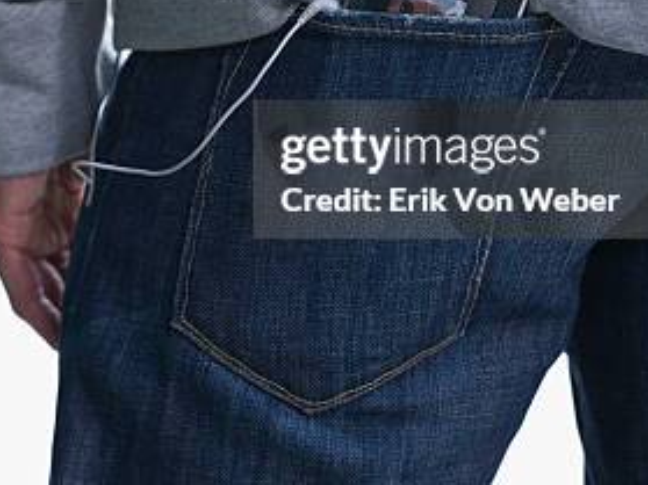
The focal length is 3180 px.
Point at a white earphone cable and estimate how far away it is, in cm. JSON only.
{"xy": [219, 121], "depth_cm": 129.7}
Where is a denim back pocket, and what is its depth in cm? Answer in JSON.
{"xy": [344, 281], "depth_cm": 127.6}
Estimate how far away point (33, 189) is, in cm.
142.9
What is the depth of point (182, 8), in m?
1.315
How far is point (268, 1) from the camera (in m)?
1.290
